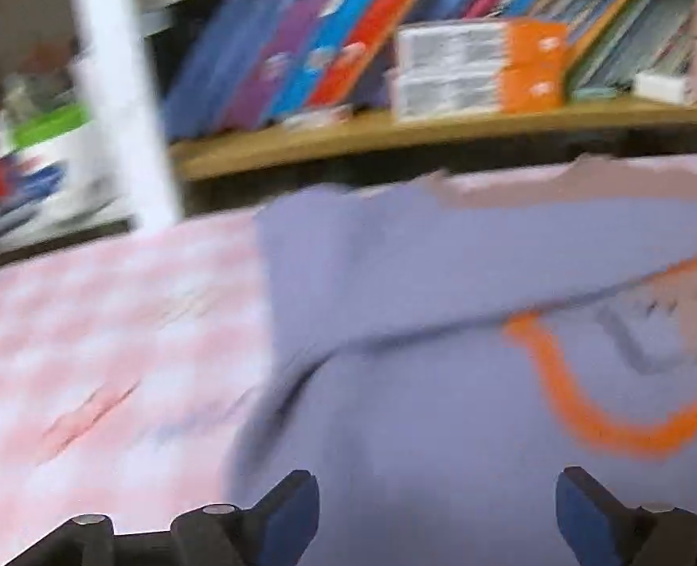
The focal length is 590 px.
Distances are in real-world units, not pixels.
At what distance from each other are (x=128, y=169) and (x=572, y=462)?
391 mm

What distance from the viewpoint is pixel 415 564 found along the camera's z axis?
169 millimetres

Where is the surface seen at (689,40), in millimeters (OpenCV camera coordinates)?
(328, -253, 489)

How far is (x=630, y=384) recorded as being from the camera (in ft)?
0.718

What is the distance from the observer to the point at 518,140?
0.513 meters

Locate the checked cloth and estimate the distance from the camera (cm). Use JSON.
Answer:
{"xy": [39, 361], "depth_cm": 32.5}

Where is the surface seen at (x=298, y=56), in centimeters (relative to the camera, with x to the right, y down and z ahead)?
(-4.9, -20.0, 49.8)

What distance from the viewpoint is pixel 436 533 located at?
0.585ft

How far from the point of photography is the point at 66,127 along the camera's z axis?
1.596 feet

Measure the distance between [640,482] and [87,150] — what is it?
0.509 metres

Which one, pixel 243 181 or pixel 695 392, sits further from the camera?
pixel 243 181

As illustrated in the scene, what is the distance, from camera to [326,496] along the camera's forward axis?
195 millimetres

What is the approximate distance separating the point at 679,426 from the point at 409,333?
12.6 centimetres

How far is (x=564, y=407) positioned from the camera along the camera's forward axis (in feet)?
0.708

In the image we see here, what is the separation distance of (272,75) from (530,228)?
284 mm

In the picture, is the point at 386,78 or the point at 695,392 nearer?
the point at 695,392

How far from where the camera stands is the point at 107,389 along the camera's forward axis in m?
0.289

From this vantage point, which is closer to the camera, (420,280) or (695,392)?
(695,392)
